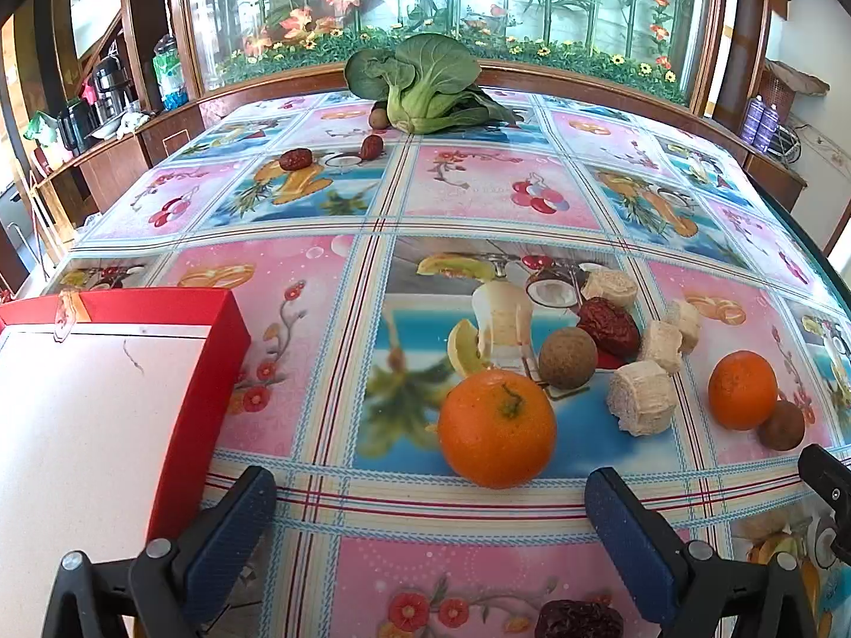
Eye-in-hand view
- which nearer the brown fruit at 300,158 or the small orange at 497,421: small orange
- true distance the small orange at 497,421 to the brown fruit at 300,158 (m): 0.262
- width (the small orange at 497,421) (m): 0.034
